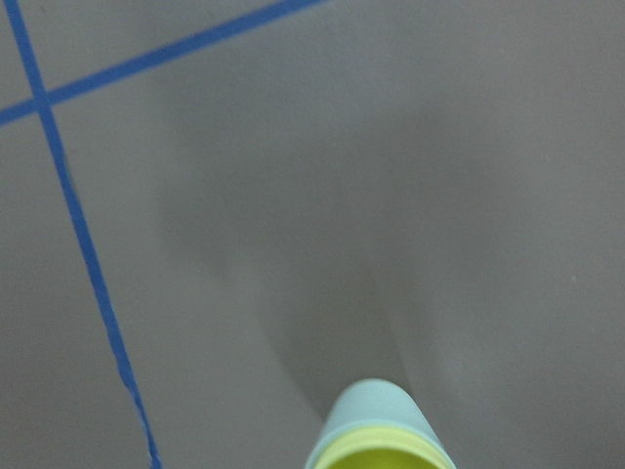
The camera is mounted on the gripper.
Input: So how far away from us is the spot at (603, 130) in this picture? (in centimeters)
Output: 28.0
Input: Report the depth value at the spot at (392, 189). (in centimeters)
Output: 29.1
Input: At what distance from the camera does the spot at (275, 129) appear? (in centimeters)
Output: 29.9
Input: How far is the spot at (283, 15) from where the picture was taken? (in centimeters)
Output: 29.7
Input: the depth at the spot at (176, 20)? (in centimeters)
Output: 30.9
Input: What's the camera depth reading for the spot at (35, 292)? (in centimeters)
Output: 32.5
